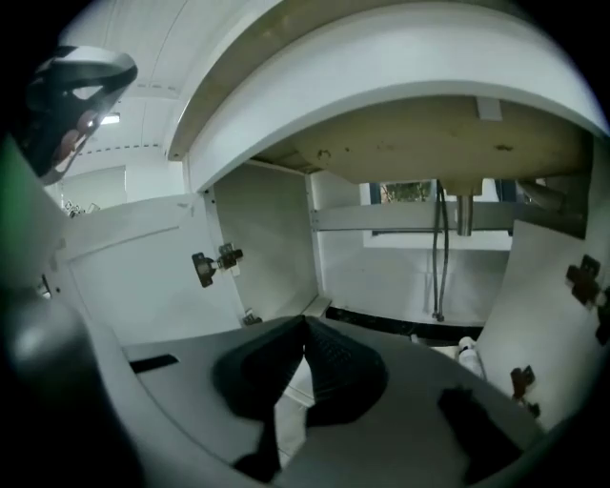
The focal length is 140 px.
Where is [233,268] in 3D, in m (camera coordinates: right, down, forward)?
(-0.163, 0.052, 0.293)

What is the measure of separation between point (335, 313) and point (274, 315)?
0.44 meters

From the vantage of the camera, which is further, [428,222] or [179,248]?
[428,222]

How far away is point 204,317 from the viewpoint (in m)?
0.21

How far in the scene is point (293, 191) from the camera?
18.62 inches

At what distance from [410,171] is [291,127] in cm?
22.9

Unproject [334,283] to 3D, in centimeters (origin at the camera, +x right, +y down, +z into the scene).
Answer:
(13.0, 18.8, 67.3)

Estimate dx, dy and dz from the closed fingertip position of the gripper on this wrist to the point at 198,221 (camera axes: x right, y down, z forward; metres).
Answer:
(-0.178, -0.092, 0.102)

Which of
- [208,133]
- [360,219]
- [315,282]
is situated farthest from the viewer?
[315,282]

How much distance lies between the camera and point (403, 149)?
125 millimetres

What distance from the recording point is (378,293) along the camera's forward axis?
569mm

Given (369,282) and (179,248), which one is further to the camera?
(369,282)

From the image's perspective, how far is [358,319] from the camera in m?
0.66

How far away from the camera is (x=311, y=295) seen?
59.4cm

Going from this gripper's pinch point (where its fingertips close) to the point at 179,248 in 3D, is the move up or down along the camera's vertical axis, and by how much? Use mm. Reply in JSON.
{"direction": "up", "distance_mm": 47}

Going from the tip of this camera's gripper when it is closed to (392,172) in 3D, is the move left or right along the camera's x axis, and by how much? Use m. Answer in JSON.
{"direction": "right", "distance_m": 0.162}

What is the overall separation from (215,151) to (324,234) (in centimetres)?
51.7

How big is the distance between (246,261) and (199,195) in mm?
178

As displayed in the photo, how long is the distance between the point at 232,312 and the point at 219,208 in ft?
0.71

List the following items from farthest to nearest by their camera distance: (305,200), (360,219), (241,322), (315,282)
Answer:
(315,282) → (305,200) → (360,219) → (241,322)

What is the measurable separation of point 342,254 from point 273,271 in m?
0.32

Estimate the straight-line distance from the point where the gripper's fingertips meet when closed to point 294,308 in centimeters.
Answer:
42.8

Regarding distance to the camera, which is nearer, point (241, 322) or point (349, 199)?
point (241, 322)

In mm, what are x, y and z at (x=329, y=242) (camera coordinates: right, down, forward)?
(96, -9, 618)

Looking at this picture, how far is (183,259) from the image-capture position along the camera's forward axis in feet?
0.62

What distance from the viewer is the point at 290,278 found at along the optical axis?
47.3cm

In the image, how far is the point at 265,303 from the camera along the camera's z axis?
14.86 inches
